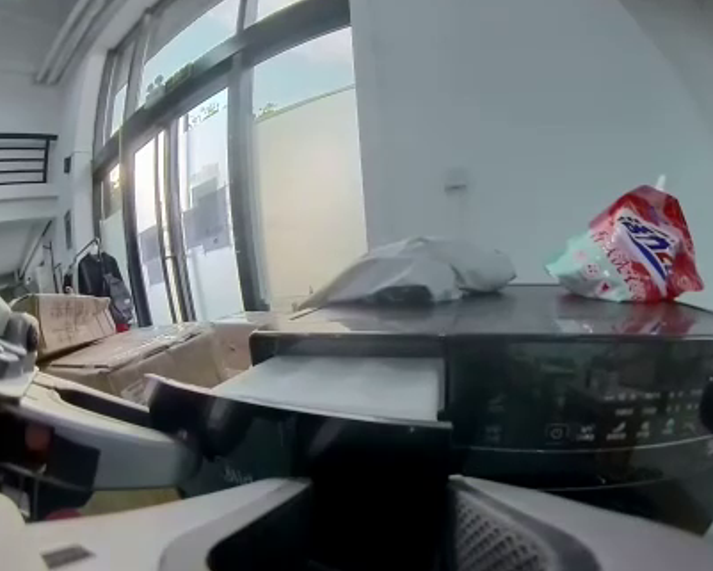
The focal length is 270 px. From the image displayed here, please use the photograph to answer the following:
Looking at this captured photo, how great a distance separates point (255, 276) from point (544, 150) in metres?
1.664

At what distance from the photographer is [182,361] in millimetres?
526

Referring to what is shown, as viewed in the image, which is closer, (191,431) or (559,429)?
(191,431)

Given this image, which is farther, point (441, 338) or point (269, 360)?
point (269, 360)

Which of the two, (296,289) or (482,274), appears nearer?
(482,274)

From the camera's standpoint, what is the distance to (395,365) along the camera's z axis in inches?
8.07

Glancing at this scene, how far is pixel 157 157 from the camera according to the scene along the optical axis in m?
2.021

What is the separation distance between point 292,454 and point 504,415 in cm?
15.6

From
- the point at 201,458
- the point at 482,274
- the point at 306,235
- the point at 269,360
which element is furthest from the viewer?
the point at 306,235

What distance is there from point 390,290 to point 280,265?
1.427m

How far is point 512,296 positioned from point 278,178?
63.01 inches

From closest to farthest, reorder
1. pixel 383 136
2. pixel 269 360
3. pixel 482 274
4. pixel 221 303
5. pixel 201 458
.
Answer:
pixel 201 458 < pixel 269 360 < pixel 482 274 < pixel 383 136 < pixel 221 303

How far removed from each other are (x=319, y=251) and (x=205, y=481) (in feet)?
4.899

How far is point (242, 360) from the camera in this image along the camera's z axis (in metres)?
1.271

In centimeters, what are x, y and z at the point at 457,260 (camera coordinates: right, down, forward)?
(14.8, -4.0, 38.3)

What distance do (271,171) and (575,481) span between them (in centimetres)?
189.6

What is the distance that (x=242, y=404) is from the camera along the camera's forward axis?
106 mm

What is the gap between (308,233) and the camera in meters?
1.581

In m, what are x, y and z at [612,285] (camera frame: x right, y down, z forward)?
(0.349, -0.019, 0.281)

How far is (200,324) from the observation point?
67.5 cm

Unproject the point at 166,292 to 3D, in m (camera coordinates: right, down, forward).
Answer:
(-1.639, -0.001, 2.088)

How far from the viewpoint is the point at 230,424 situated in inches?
4.23

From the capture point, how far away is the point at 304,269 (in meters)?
1.612
